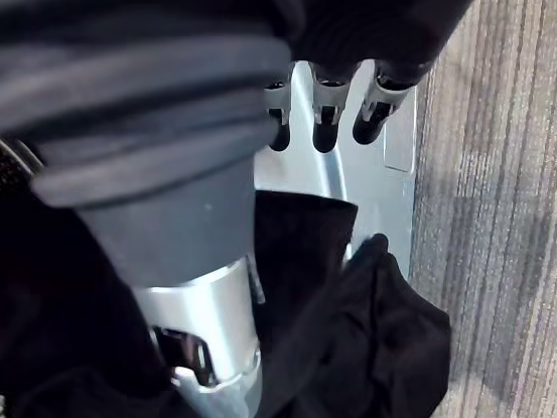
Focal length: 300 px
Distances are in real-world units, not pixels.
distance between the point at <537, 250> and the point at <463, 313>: 9.7 cm.
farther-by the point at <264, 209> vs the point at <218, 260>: 9.9 cm.
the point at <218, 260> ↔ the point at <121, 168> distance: 2.4 cm.
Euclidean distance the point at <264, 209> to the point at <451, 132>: 28.2 cm.
